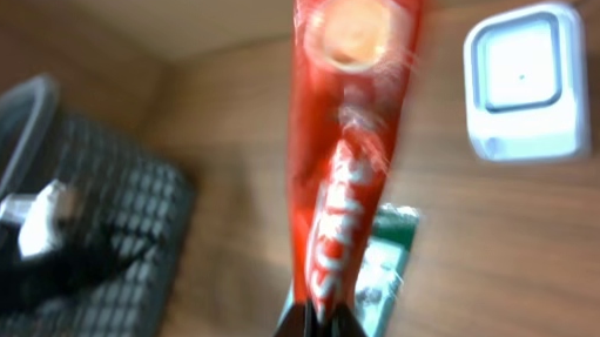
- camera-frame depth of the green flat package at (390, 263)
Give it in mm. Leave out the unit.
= 417
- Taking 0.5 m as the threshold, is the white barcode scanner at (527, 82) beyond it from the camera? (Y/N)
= N
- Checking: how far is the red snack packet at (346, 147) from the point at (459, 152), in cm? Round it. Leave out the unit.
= 38
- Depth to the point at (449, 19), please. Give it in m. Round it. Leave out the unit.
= 0.49
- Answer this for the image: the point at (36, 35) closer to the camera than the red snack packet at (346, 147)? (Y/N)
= N
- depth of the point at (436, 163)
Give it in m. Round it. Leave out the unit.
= 0.43
